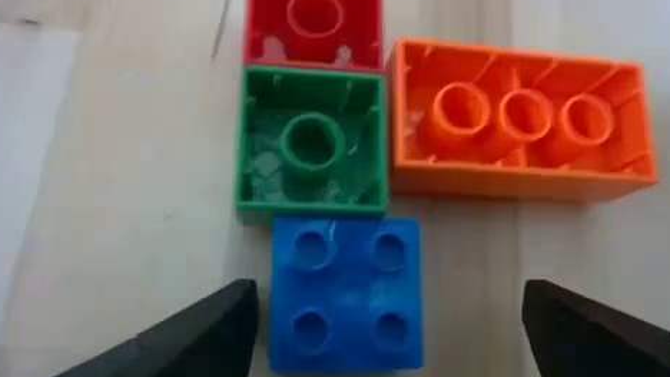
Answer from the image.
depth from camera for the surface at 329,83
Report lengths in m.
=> 0.102 metres
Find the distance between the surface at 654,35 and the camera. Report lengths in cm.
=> 14.8 centimetres
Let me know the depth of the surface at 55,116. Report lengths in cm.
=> 11.7 centimetres
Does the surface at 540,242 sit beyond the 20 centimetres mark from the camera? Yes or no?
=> No
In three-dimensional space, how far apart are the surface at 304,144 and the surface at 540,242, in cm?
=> 7.0 centimetres
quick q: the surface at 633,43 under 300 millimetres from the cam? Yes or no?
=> Yes
